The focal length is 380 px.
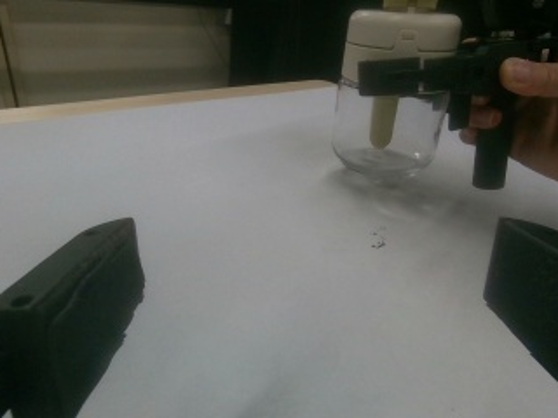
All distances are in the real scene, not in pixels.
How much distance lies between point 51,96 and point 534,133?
153.7 cm

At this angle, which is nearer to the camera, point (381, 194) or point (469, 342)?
point (469, 342)

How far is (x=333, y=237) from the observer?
261mm

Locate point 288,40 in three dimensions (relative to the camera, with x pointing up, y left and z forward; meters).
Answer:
(0.614, -0.035, 1.380)

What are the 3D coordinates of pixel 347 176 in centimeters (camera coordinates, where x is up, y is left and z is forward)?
(2.9, -6.3, 34.8)

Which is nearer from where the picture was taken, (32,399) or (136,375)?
(32,399)

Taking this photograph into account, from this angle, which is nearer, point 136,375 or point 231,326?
point 136,375

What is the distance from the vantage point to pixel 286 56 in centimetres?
141.4

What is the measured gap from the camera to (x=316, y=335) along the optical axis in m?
0.187

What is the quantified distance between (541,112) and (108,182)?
318mm

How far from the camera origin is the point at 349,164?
30.6cm

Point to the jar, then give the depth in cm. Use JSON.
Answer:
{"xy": [386, 134], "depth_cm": 27.9}

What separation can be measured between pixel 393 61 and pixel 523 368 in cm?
19.1

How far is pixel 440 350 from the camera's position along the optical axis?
7.50 inches

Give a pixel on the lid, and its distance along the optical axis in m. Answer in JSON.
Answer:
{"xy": [401, 42], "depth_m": 0.254}

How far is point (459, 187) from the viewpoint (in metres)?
0.364

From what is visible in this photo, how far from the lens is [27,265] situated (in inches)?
7.76

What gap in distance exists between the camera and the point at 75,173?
0.283 m

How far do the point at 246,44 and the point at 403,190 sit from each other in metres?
1.441
